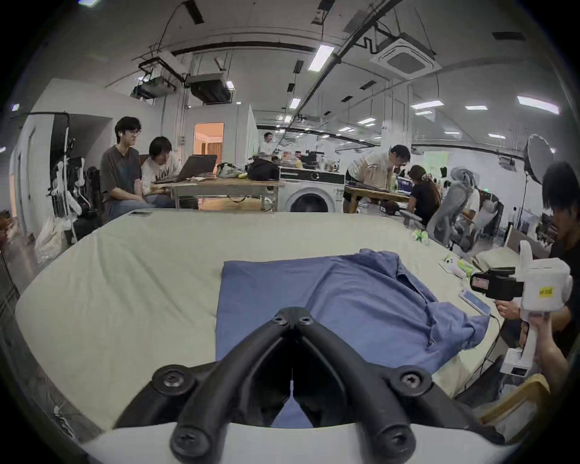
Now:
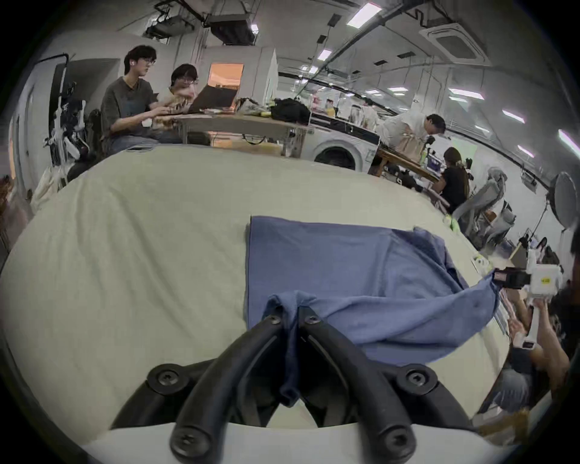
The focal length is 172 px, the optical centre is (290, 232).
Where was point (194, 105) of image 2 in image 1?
[182, 175]
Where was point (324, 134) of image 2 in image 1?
[294, 185]
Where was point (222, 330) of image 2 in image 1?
[203, 323]
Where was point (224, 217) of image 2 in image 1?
[209, 264]
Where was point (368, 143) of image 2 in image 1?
[335, 184]
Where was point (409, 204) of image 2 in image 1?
[371, 230]
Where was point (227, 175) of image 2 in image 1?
[212, 234]
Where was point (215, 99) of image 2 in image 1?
[200, 165]
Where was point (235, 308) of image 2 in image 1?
[212, 312]
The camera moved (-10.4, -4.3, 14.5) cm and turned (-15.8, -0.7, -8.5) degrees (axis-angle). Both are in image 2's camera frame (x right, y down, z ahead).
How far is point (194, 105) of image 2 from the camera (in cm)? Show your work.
Match in image 1: (182, 175)
Lens distortion: too large to triangulate
Depth ≈ 71.8 cm
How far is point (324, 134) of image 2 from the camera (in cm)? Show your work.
Match in image 1: (294, 185)
Lens distortion: too large to triangulate
Depth ≈ 106.4 cm
